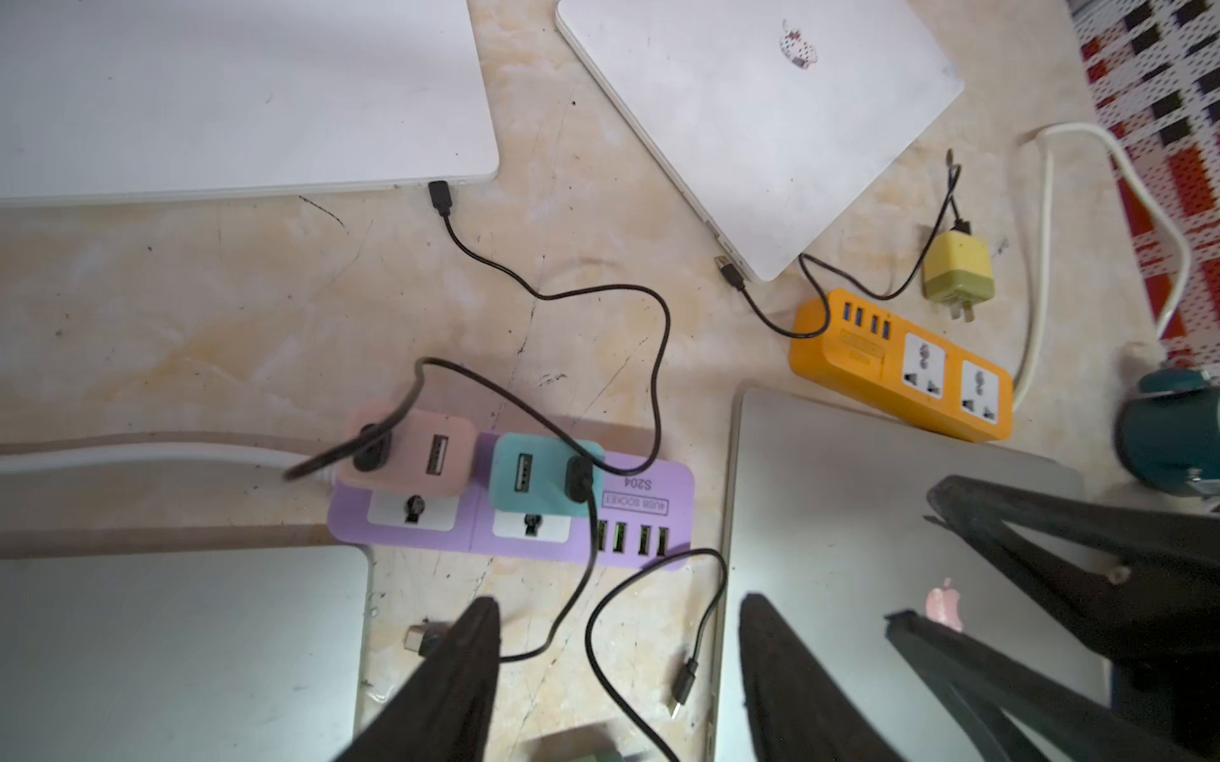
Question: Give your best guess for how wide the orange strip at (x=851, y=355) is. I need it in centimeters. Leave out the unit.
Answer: 6

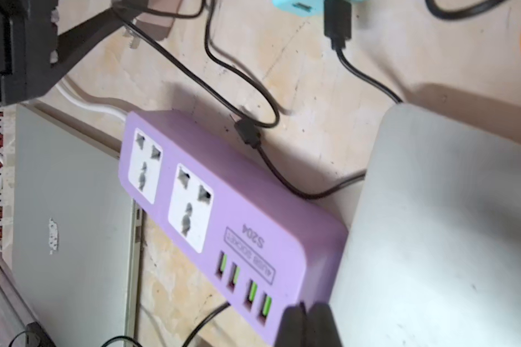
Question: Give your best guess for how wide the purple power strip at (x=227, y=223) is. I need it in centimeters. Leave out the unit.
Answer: 6

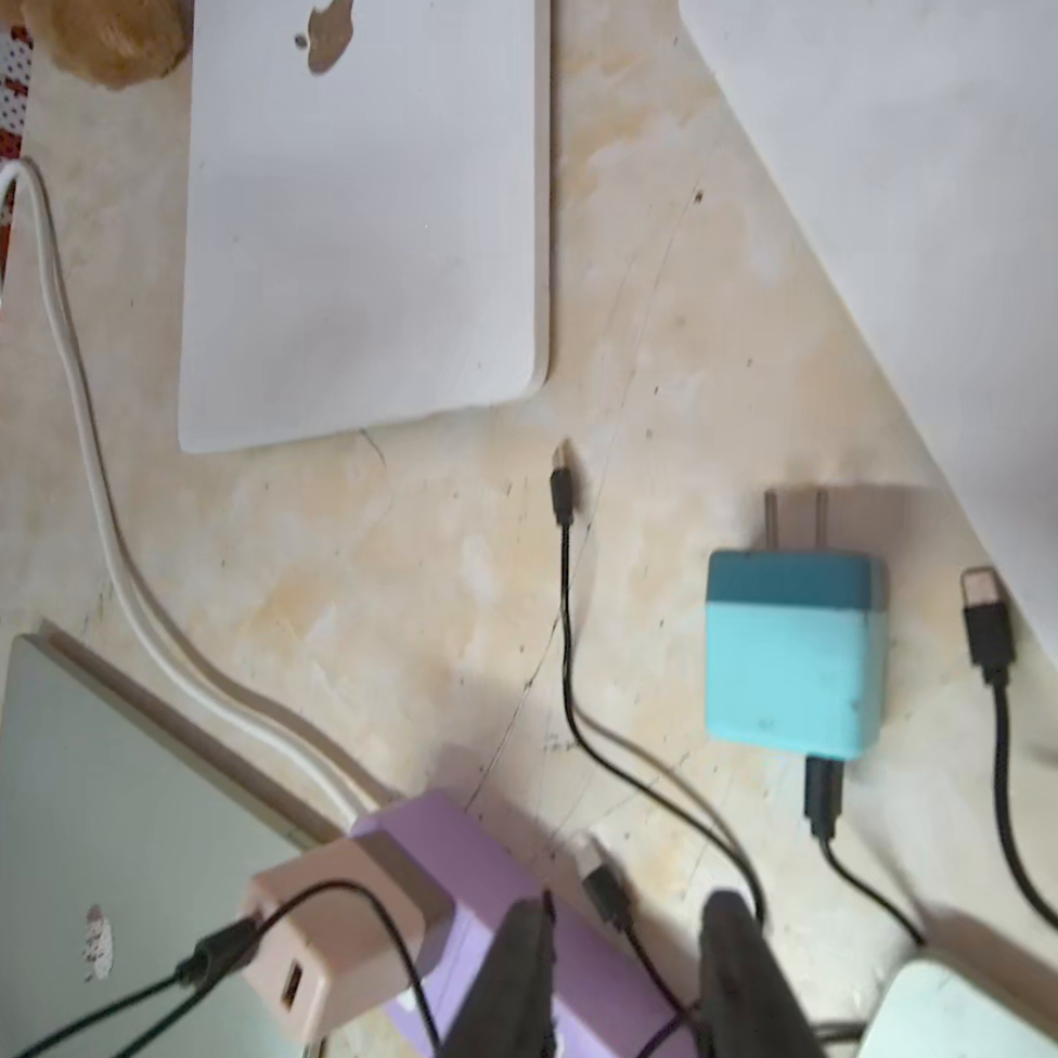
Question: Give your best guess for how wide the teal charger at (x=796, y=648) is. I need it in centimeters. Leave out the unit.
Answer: 4

